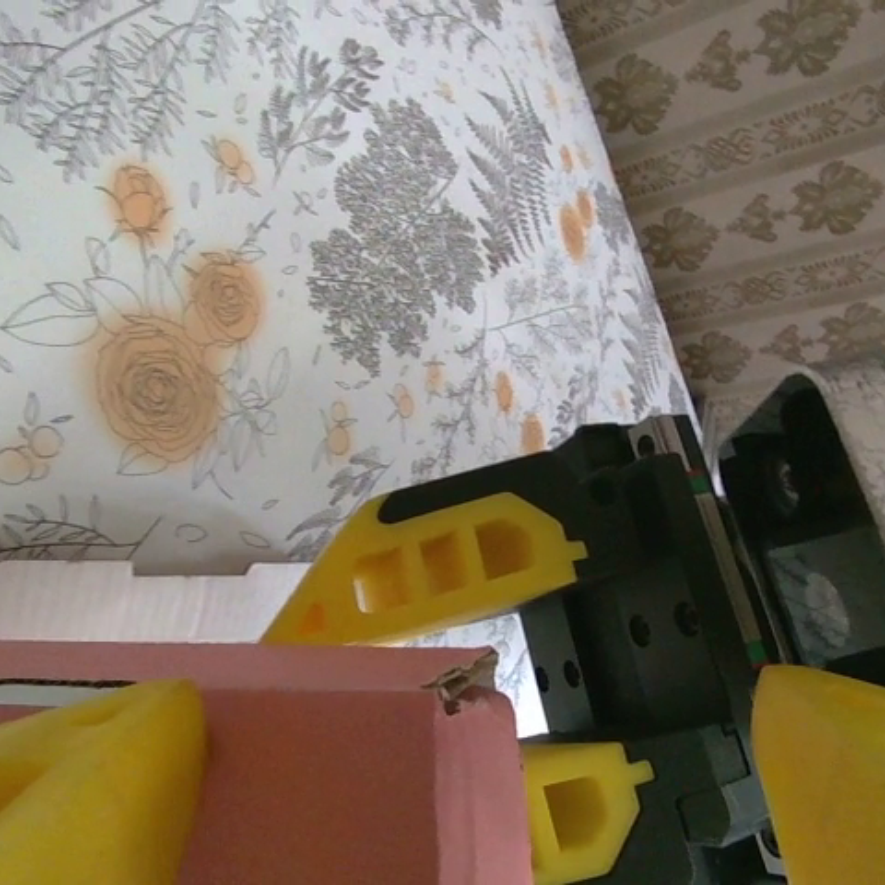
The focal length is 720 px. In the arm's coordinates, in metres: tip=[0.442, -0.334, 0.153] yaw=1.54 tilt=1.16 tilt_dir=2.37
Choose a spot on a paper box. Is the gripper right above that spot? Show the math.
Paper box: pixel (365, 764)
Where the gripper would land: (447, 705)
Offset right in the picture ~ -0.009 m
Offset up in the picture ~ -0.006 m
Picture right, in the arm's axes = (cos(yaw), sin(yaw)) = (cos(1.54), sin(1.54)) = (0.031, 1.000)
Picture up, in the arm's axes = (-sin(yaw), cos(yaw)) = (-1.000, 0.031)
Move = offset right * picture right + offset up * picture up = -0.009 * (0.031, 1.000) + (-0.006) * (-1.000, 0.031) = (0.006, -0.009) m
New position = tip + move = (0.442, -0.334) + (0.006, -0.009) = (0.448, -0.343) m
Distance to move = sqrt(0.006**2 + (-0.009)**2) = 0.011 m
Lined up (within 0.02 m)? 0.011 < 0.02, so yes
